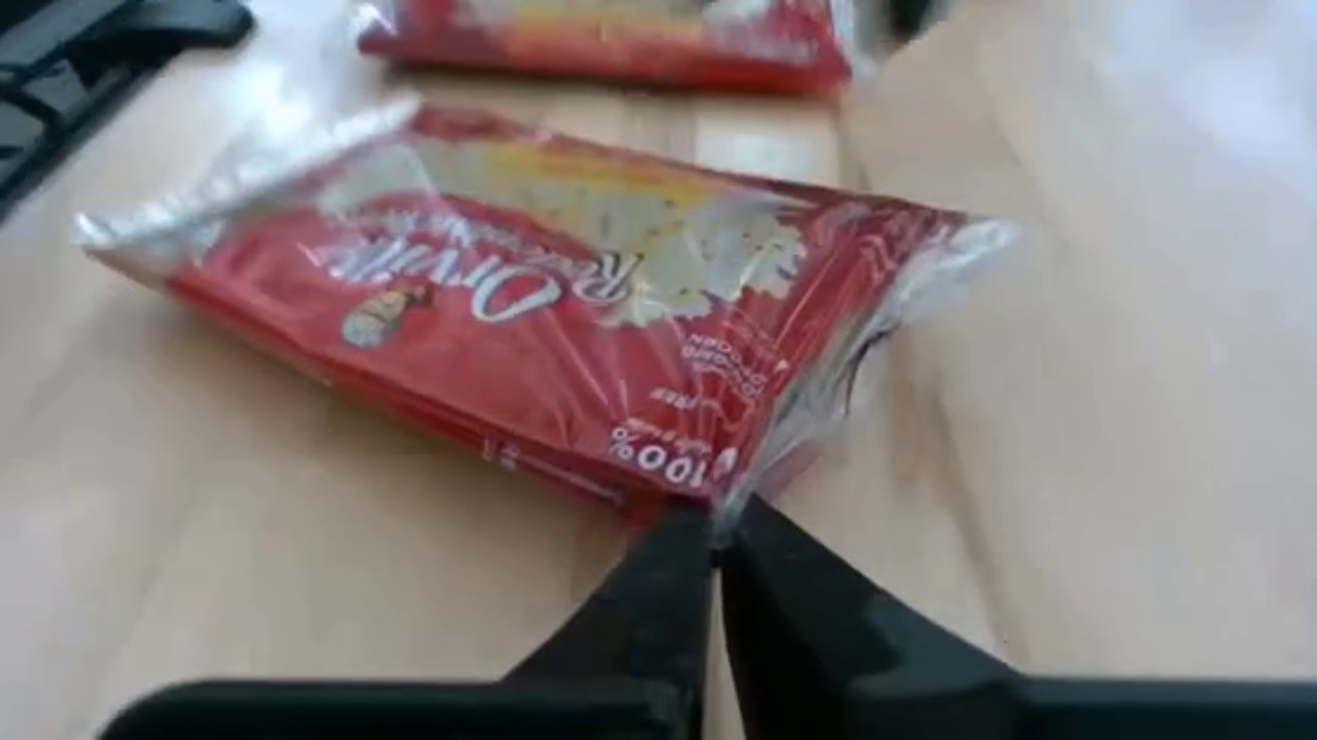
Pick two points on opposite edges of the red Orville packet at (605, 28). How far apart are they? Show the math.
True span ≈ 17.3 cm
Edge pixels: (359, 28), (856, 28)
Apparent span = 856 - 359 = 497 px
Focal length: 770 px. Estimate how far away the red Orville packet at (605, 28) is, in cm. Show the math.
Depth = focal length × true span / apparent span = 770 × 17.3 / 497 = 26.8 cm
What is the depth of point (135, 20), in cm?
27.0
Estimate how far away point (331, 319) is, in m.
0.144
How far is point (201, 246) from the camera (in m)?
0.162
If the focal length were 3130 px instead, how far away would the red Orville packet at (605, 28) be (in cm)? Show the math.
Depth = focal length × true span / apparent span = 3130 × 17.3 / 497 = 109.0 cm
